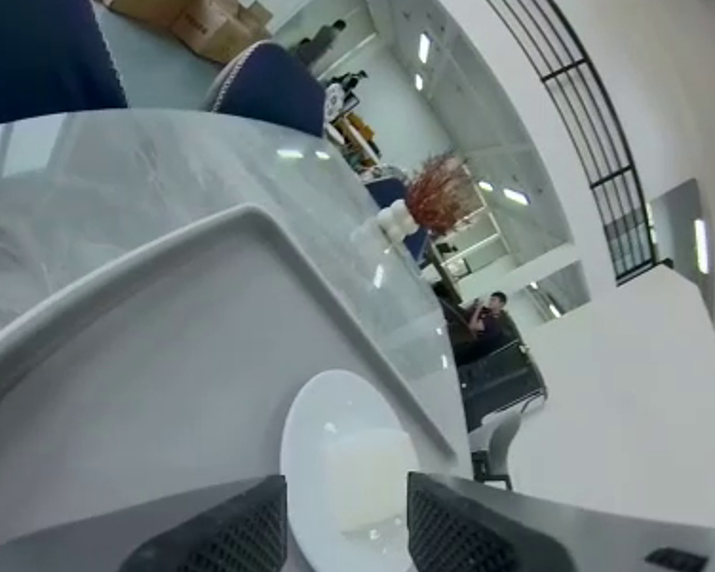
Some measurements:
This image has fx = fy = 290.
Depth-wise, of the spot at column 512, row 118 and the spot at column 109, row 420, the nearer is the spot at column 109, row 420.
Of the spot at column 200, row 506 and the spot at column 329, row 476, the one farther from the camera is the spot at column 329, row 476.
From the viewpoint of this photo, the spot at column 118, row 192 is 14.5 centimeters away.
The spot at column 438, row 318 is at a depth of 77.1 centimeters.
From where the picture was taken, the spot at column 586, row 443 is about 191.1 centimeters away.
